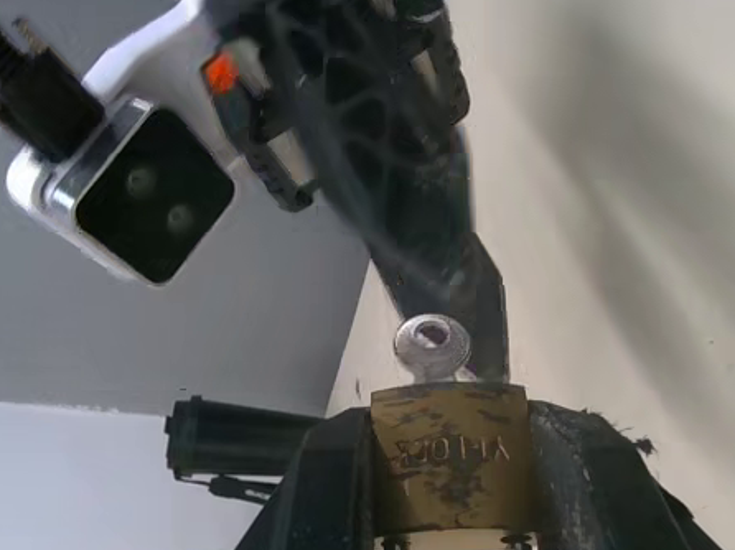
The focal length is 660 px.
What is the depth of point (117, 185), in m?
0.172
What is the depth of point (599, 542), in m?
0.065
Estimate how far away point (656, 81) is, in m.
0.213
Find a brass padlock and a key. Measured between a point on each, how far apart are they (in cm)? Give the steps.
Brass padlock: pixel (450, 486), depth ≈ 8.7 cm
Key: pixel (437, 348), depth ≈ 11.1 cm
Difference in the image plane ≈ 1.9 cm
Depth difference = 11.1 - 8.7 = 2.4 cm
Total distance = √(difference in the image plane² + depth difference²) = √(1.9² + 2.4²) = 3.1 cm
